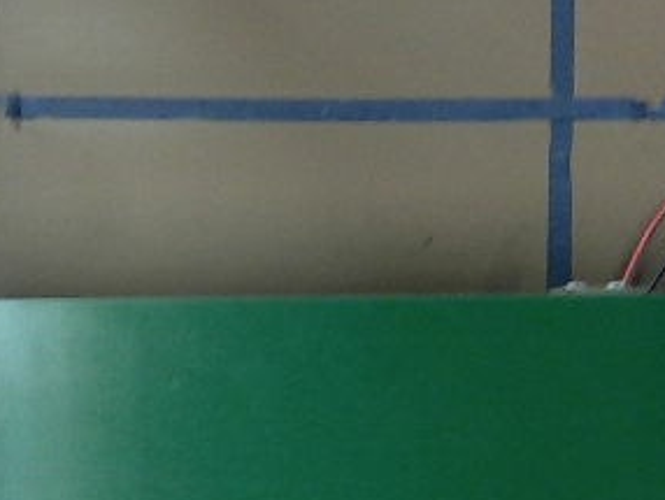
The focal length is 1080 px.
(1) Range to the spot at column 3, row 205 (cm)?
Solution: 46.9cm
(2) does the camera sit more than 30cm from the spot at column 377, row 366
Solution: yes
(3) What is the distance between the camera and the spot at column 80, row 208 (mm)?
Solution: 467mm
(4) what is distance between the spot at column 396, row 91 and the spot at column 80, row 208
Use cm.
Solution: 14.3cm
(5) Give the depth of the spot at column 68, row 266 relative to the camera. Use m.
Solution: 0.464m
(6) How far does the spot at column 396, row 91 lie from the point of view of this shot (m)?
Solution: 0.468m
